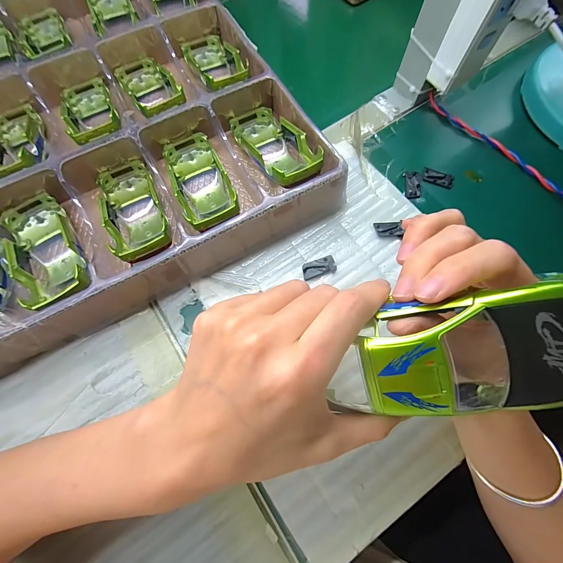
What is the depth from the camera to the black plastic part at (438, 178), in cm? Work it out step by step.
Edges: (422, 173), (453, 182)
Physical span parallel to the image plane ≈ 3.6 cm
Span in the image = √((453 − 422)² + (182 − 173)²) = 32 px
Focal length ≈ 280 px
Distance from the camera = focal length × physical span ÷ span in the image = 280 × 3.6 ÷ 32 = 31.5 cm
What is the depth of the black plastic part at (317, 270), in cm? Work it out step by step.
Edges: (303, 274), (335, 262)
Physical span parallel to the image plane ≈ 3.4 cm
Span in the image = √((335 − 303)² + (274 − 262)²) = 34 px
Distance from the camera = focal length × physical span ÷ span in the image = 280 × 3.4 ÷ 34 = 28.0 cm
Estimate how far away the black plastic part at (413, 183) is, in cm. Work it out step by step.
Edges: (412, 171), (413, 199)
Physical span parallel to the image plane ≈ 3.1 cm
Span in the image = √((413 − 412)² + (199 − 171)²) = 28 px
Distance from the camera = focal length × physical span ÷ span in the image = 280 × 3.1 ÷ 28 = 31.0 cm
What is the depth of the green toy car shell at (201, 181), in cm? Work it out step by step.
Edges: (179, 140), (219, 224)
Physical span parallel to the image plane ≈ 9.6 cm
Span in the image = √((219 − 179)² + (224 − 140)²) = 93 px
Distance from the camera = focal length × physical span ÷ span in the image = 280 × 9.6 ÷ 93 = 28.9 cm
